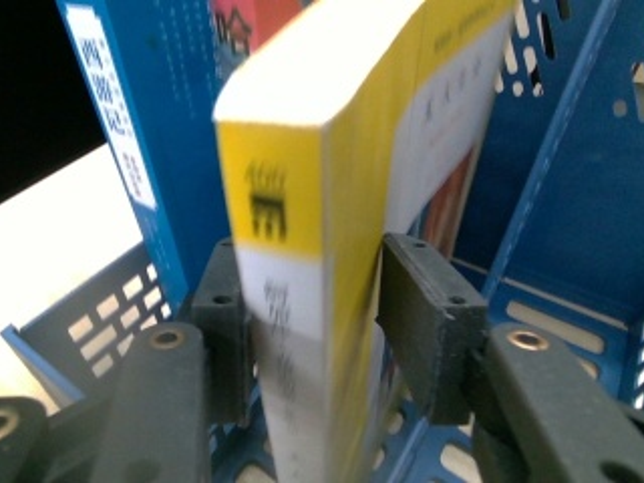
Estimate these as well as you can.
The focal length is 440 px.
How far is it from the blue book located at 157,129 over to the spot at 546,387? Close to 16.0 centimetres.
From where the camera sits, does the spot at 546,387 lie nearer than the blue book located at 157,129? yes
Of the spot at 240,345 and the spot at 127,441, which is a longer way from the camera? The spot at 240,345, by depth.
Range to the spot at 170,33? Depth: 15.9 centimetres.
What is the distance between the camera and the spot at 437,379? 7.6 centimetres or so.
